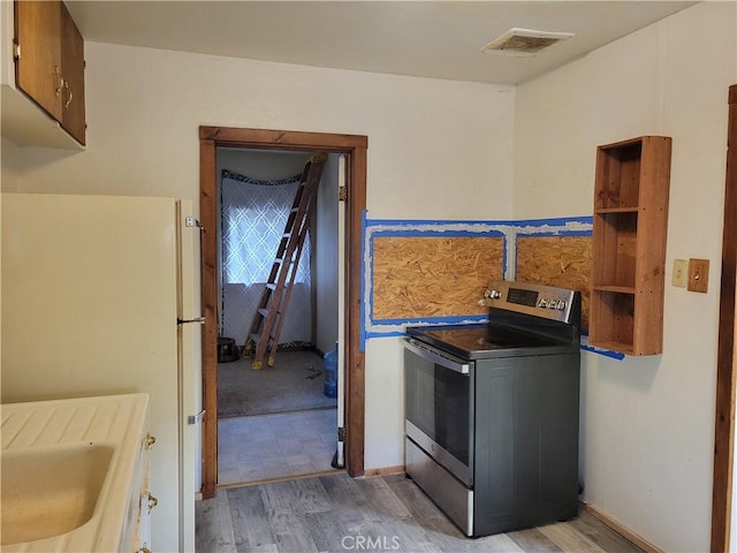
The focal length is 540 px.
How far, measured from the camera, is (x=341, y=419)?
10.8ft

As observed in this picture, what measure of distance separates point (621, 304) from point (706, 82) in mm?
1004

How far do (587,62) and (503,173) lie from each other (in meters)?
0.82

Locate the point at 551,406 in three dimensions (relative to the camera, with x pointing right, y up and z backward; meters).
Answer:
(0.90, -0.64, -2.66)

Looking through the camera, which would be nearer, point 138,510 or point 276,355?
point 138,510

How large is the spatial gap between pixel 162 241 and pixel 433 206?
1.72 m

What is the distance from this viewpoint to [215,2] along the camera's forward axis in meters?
2.19

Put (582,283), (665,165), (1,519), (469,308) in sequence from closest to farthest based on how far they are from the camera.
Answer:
1. (1,519)
2. (665,165)
3. (582,283)
4. (469,308)

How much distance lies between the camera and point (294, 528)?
2639 mm

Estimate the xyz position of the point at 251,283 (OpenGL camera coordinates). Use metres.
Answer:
(-1.38, -0.09, -6.37)

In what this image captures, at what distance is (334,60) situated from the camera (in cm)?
288

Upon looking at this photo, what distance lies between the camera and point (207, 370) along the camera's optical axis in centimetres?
290

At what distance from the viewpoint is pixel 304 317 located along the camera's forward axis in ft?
21.7

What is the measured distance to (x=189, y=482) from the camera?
7.14ft

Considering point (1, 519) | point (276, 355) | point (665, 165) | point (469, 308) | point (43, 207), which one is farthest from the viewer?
point (276, 355)

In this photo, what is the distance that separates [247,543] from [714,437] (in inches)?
80.8

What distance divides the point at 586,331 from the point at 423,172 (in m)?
1.29

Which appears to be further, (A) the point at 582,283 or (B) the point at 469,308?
(B) the point at 469,308

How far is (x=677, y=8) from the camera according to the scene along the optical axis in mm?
2215

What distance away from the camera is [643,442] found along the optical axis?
2.46 meters

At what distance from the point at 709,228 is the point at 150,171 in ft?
8.43

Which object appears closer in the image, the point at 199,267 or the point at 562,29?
the point at 562,29

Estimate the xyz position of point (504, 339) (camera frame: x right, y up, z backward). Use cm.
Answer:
(71, -33, -283)
